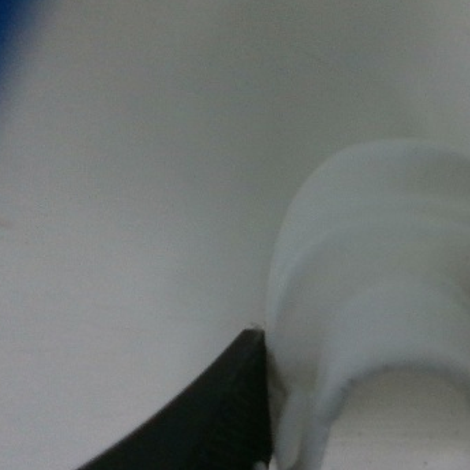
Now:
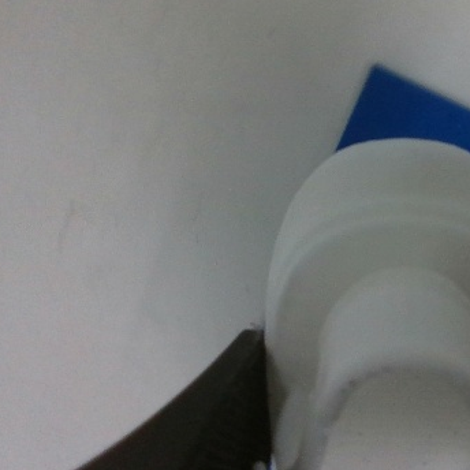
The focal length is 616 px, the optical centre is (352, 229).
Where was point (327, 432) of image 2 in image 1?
moved
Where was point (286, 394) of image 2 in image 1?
moved
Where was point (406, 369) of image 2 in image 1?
moved
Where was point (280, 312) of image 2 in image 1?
moved
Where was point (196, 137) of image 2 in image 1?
out of view
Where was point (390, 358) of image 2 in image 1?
moved
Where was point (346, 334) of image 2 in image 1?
moved
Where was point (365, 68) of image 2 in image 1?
out of view
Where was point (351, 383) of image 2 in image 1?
moved
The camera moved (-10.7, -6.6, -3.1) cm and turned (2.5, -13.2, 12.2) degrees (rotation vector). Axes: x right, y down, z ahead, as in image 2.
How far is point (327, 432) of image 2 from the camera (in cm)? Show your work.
Same point in image 1: it moved, so can't triangulate
Estimated depth ≈ 9.1 cm
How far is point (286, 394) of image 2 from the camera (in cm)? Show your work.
Same point in image 1: it moved, so can't triangulate
Estimated depth ≈ 11.0 cm
